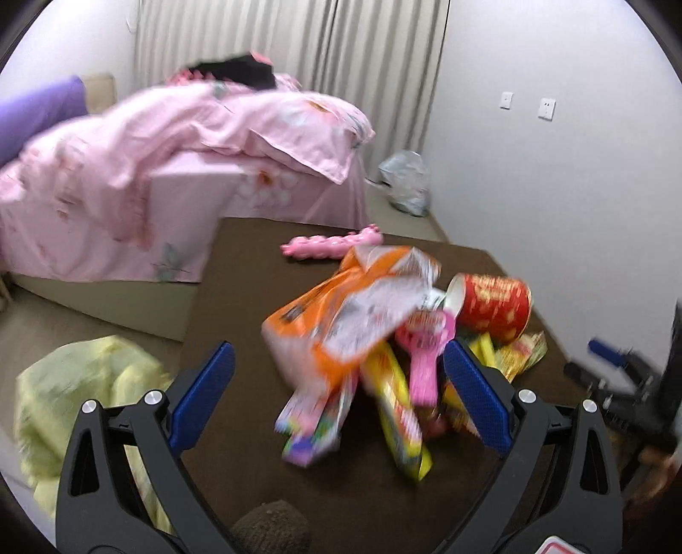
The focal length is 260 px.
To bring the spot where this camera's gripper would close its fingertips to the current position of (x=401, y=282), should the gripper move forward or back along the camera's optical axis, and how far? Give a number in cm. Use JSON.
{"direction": "forward", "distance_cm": 7.3}

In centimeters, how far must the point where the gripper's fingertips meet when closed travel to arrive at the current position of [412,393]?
7.4

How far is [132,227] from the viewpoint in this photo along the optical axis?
0.399 m

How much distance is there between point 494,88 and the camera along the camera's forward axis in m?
0.924

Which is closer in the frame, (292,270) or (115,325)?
(292,270)

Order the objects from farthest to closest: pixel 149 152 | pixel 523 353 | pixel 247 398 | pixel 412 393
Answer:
1. pixel 149 152
2. pixel 523 353
3. pixel 247 398
4. pixel 412 393

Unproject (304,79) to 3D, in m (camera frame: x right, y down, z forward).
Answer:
(-0.263, -1.510, 1.631)

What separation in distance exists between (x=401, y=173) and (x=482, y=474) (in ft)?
5.896

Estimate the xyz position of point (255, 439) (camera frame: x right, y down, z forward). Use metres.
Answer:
(-0.059, 0.121, 0.155)

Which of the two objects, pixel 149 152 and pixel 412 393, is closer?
pixel 412 393

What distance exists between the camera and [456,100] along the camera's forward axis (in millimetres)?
1337

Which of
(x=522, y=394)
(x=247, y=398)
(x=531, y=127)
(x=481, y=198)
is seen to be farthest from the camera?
(x=481, y=198)

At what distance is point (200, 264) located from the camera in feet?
1.645

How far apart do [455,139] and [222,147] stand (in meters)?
1.536

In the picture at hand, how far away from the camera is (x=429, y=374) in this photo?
177 mm

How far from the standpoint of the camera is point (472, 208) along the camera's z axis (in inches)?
49.09

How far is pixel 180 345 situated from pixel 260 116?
27.39 inches

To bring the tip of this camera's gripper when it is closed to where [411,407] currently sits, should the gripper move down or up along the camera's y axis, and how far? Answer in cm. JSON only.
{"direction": "down", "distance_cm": 5.2}

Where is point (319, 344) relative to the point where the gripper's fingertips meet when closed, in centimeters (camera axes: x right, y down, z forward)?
(-1.1, 1.1, 3.0)

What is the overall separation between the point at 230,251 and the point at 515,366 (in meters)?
0.360

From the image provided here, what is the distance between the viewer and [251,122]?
0.376 metres

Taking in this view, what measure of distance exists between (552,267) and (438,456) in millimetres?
869

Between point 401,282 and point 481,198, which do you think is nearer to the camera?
point 401,282

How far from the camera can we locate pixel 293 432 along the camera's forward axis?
0.515 ft

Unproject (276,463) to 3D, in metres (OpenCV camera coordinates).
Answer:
(-0.043, 0.134, 0.145)

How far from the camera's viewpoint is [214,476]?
12.3 cm

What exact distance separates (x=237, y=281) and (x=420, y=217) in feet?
5.664
